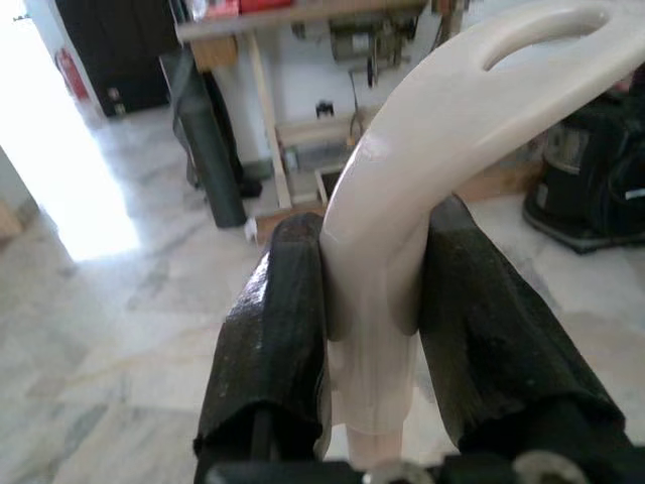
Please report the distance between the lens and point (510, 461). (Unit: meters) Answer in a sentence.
Measured from the camera, point (510, 461) is 0.089 meters away.
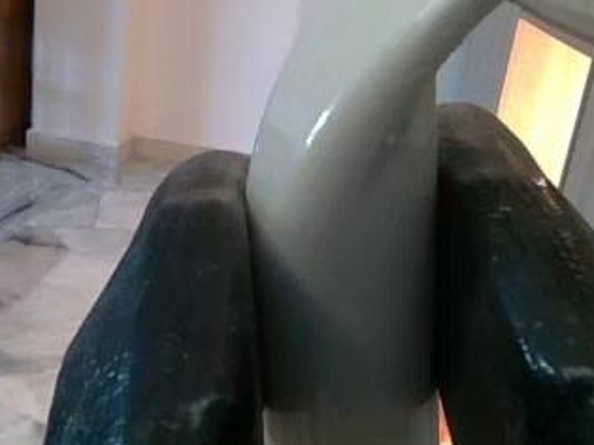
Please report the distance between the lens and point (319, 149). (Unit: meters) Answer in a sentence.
Measured from the camera, point (319, 149) is 0.070 meters away.
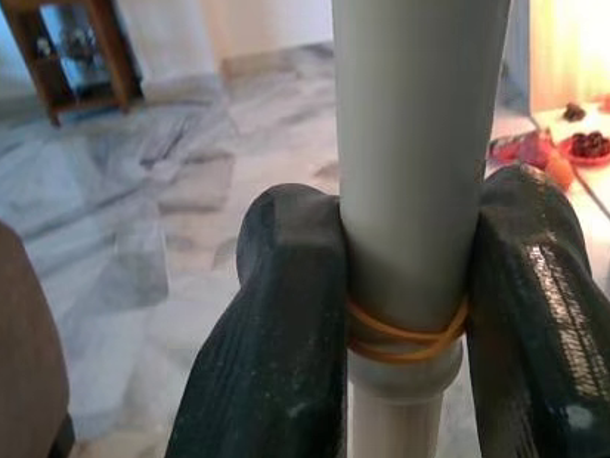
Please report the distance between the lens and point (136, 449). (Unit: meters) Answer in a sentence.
Measured from the camera, point (136, 449) is 1.093 meters away.
